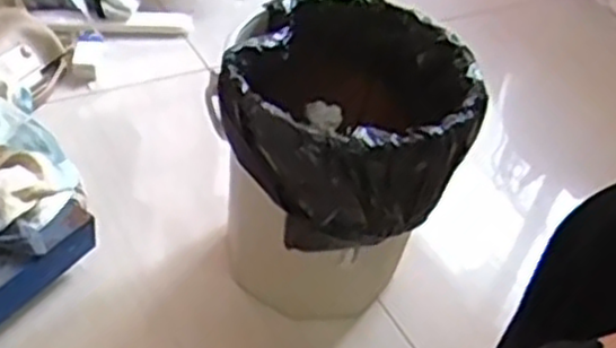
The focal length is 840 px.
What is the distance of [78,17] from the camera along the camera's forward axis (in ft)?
3.886

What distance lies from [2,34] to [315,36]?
0.453 m

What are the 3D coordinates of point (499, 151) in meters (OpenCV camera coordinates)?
(0.613, -0.070, 2.779)

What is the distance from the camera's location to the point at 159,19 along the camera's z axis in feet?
4.097

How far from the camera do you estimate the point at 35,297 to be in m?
0.864

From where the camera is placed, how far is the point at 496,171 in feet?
9.414

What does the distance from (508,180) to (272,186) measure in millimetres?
2230

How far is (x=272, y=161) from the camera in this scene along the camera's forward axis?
73.8cm

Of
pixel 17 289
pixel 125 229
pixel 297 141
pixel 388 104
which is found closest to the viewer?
pixel 297 141

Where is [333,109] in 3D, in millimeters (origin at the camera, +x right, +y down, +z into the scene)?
(27, -71, 936)

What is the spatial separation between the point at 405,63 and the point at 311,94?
0.128 meters

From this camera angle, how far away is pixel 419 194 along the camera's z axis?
75.9cm

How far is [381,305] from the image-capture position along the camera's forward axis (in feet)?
3.009

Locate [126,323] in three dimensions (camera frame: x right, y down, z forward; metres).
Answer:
(-0.186, 0.153, 0.849)

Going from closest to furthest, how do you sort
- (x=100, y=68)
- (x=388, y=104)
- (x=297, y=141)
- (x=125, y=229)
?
(x=297, y=141) → (x=388, y=104) → (x=125, y=229) → (x=100, y=68)

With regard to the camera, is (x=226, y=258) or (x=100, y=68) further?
(x=100, y=68)

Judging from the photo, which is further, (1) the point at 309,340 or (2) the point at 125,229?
(2) the point at 125,229

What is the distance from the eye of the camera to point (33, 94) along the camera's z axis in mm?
1082

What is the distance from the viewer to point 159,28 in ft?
4.102

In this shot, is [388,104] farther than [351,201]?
Yes

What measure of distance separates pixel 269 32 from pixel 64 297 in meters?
0.350

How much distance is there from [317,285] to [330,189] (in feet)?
0.678

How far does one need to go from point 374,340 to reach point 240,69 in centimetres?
33.0
